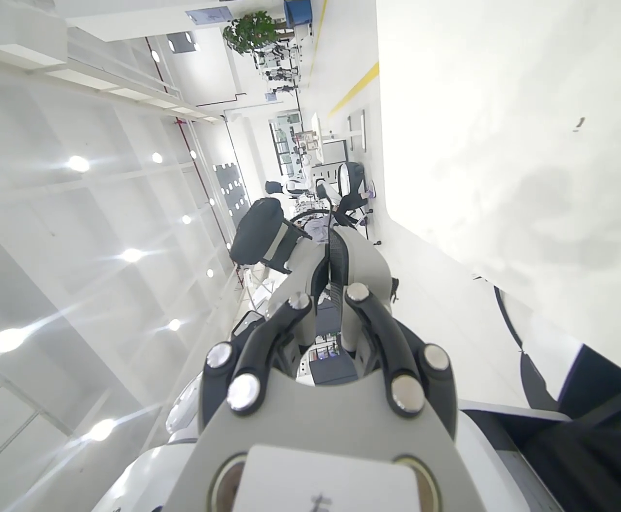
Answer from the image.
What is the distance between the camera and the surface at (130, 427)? Close to 387.4 centimetres.
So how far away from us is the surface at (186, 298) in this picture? Somewhere near 547.8 centimetres.
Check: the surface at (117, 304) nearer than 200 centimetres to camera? no
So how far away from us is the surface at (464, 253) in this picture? 36.8 centimetres.
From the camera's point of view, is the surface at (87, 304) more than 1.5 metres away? yes
